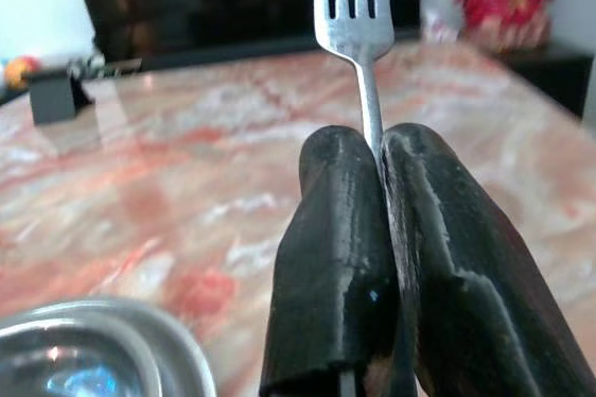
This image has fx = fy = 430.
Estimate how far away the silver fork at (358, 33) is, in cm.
12.3
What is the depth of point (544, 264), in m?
0.265
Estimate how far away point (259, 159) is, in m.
0.445
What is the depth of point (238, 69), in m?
0.819
